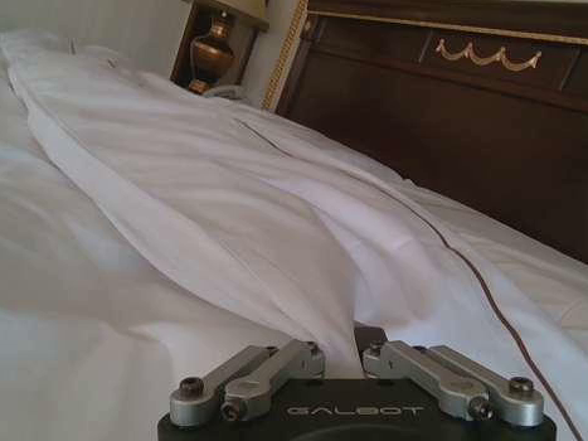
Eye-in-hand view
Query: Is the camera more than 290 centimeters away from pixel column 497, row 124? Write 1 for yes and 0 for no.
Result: 0
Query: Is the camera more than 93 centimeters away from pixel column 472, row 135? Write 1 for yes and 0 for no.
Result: 1
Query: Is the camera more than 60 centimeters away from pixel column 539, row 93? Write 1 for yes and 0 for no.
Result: 1
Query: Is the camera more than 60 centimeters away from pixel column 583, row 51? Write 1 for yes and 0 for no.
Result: 1
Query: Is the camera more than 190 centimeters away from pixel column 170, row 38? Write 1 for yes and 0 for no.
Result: 1
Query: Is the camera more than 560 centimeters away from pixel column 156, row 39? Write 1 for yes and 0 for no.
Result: 0
